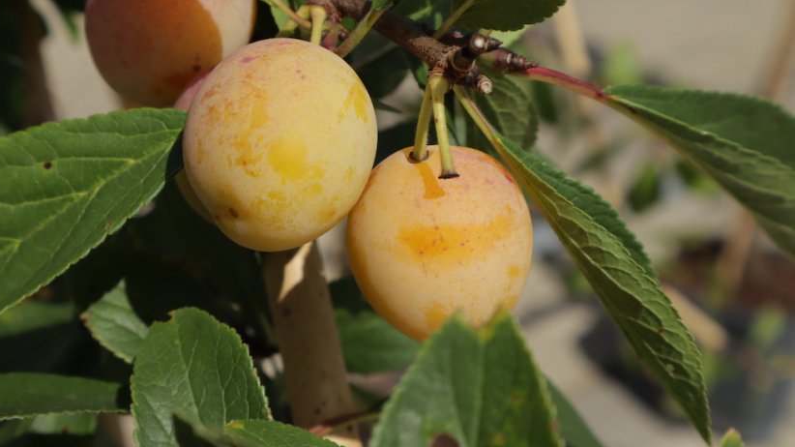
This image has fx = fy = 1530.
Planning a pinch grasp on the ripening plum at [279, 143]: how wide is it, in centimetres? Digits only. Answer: 3.7
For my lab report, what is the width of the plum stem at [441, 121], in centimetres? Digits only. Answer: 0.2
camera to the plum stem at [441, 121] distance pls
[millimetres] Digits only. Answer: 276
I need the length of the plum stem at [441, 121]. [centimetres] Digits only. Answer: 2.0
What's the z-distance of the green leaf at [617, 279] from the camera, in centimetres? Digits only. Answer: 27.0
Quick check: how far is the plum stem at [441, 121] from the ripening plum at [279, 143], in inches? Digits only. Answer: 1.2
